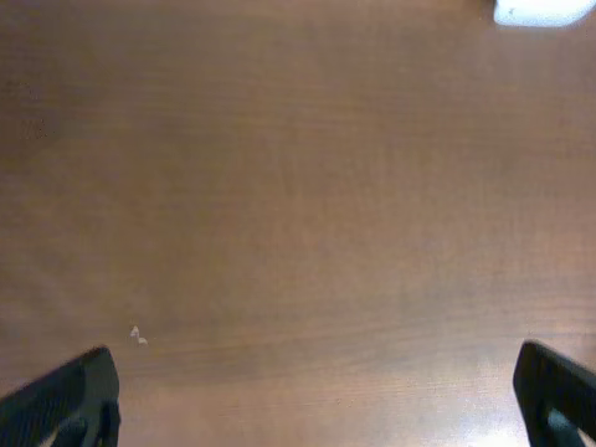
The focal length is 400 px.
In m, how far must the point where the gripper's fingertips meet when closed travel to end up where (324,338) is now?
0.186

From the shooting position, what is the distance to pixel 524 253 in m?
0.302

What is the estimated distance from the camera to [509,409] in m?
0.282

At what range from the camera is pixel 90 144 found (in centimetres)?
27.7

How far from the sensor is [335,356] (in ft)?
0.899

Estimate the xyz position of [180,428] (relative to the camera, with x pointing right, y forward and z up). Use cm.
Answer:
(-7.4, 25.7, -13.0)

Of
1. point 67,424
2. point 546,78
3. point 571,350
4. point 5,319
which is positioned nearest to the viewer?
point 67,424

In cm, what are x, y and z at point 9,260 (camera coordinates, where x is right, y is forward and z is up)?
(-18.0, 26.0, -2.3)

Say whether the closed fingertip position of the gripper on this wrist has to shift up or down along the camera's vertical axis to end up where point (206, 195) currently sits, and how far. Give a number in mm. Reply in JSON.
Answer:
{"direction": "up", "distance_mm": 53}

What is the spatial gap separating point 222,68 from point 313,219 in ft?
0.419

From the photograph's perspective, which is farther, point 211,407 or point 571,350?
point 571,350

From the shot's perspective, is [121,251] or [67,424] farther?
[121,251]

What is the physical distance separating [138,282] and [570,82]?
1.241 feet

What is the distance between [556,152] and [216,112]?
0.273 meters

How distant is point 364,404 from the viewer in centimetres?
27.2

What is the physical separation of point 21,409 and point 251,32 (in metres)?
0.292

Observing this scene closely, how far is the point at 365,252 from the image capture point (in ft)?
0.943

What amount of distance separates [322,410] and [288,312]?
69 mm

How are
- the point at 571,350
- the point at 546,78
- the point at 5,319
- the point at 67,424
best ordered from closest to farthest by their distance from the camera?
the point at 67,424 → the point at 5,319 → the point at 571,350 → the point at 546,78

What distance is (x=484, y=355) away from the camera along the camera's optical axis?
0.939 ft

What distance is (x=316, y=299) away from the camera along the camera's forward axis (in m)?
0.278

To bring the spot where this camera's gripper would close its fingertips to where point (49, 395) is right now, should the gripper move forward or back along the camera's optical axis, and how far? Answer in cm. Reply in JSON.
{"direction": "back", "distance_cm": 2.1}

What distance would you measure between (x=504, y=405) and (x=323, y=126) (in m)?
0.243

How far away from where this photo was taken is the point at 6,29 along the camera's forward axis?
11.10 inches

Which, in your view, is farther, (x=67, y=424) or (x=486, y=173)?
(x=486, y=173)

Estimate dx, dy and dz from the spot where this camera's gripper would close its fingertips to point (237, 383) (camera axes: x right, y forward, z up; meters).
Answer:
(-0.043, 0.170, -0.070)

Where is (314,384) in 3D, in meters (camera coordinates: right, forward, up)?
(0.012, 0.270, -0.108)
